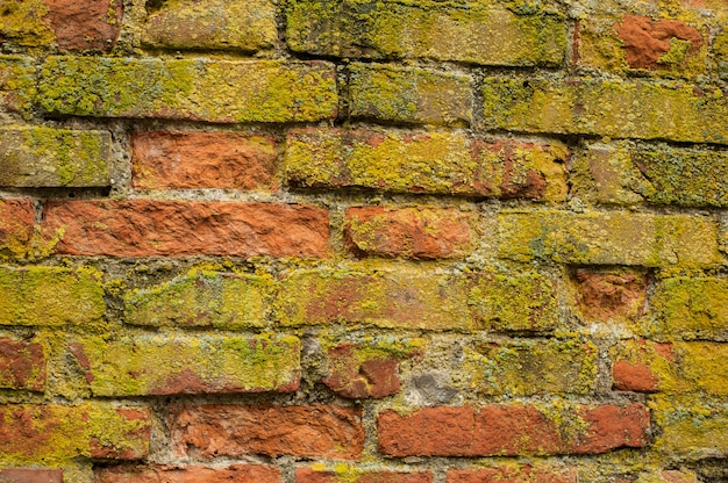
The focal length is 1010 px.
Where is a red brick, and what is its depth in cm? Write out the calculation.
Location: (188, 228)
Edges: (42, 225), (328, 230)
Apparent size = √((328 - 42)² + (230 - 225)²) = 286 px
True size ≈ 21.7 cm
Distance = focal length × true size / apparent size = 1010 × 21.7 / 286 = 76.6 cm
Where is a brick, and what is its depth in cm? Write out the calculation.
Location: (190, 89)
Edges: (38, 87), (336, 94)
Apparent size = √((336 - 38)² + (94 - 87)²) = 298 px
True size ≈ 22.5 cm
Distance = focal length × true size / apparent size = 1010 × 22.5 / 298 = 76.3 cm
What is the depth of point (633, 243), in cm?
80.0
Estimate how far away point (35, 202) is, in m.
0.759
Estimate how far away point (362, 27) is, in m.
0.778
